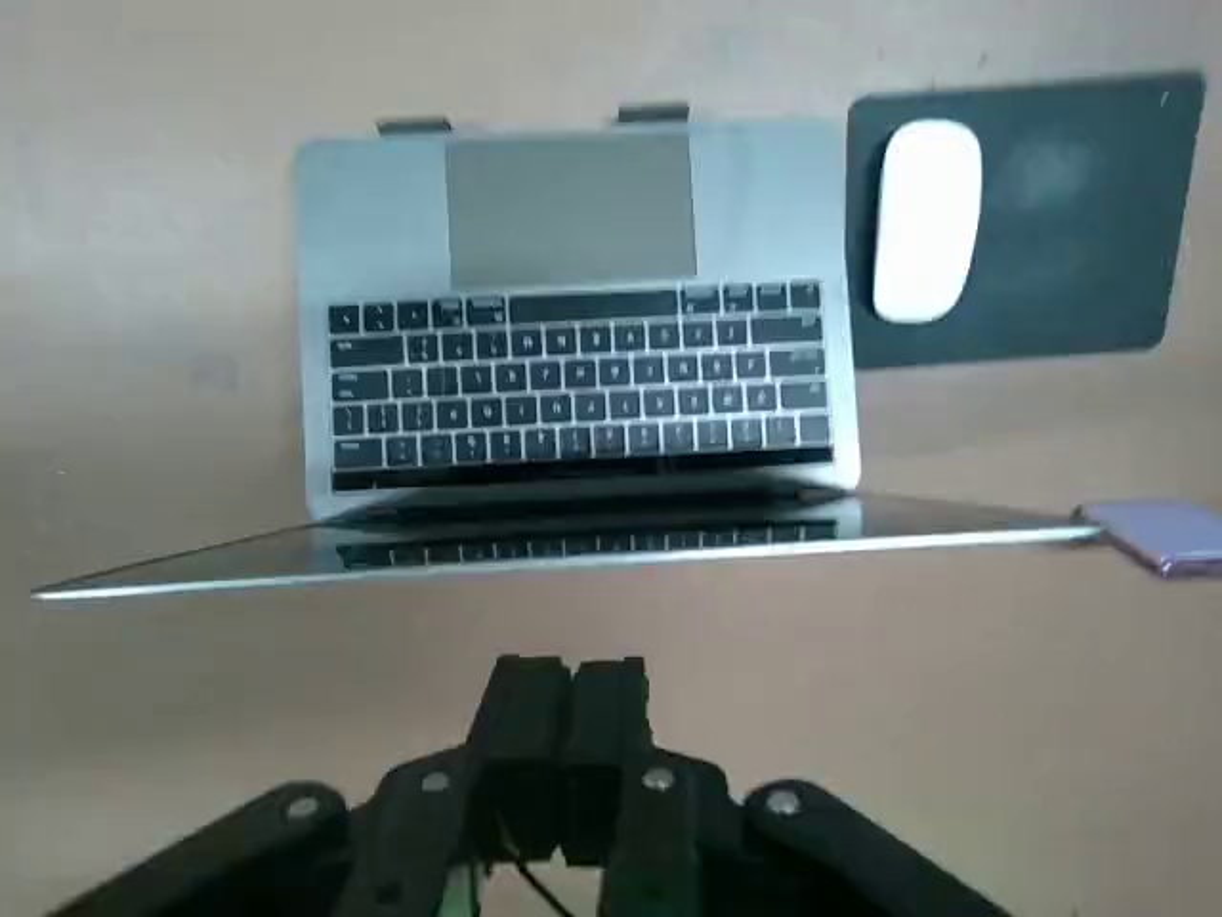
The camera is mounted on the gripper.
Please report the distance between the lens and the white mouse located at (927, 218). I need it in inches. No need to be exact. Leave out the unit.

17

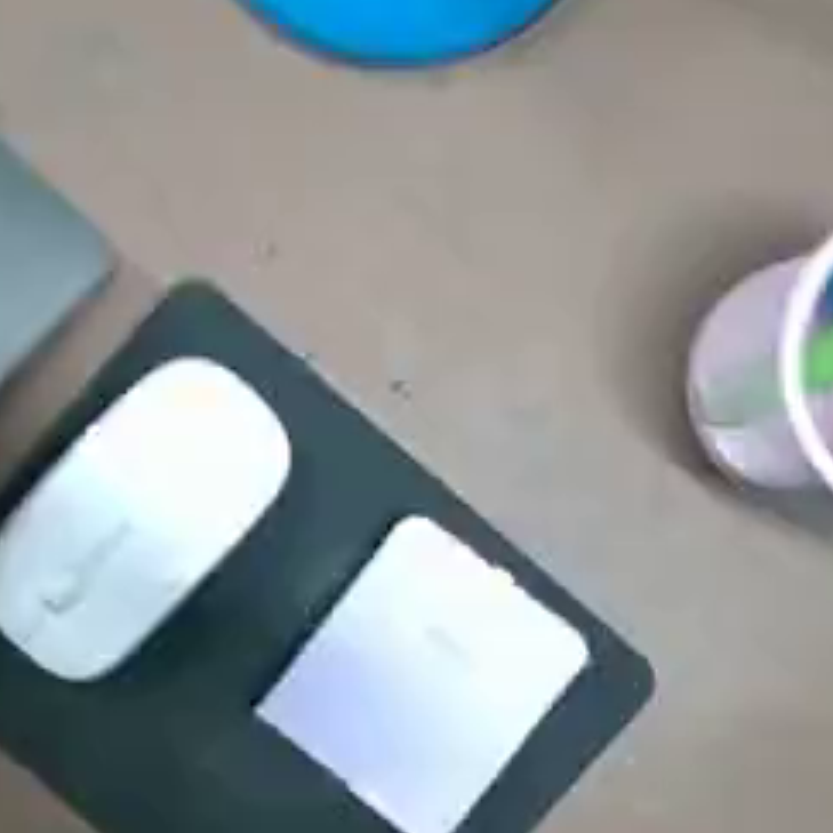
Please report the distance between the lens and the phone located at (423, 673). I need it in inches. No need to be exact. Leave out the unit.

16

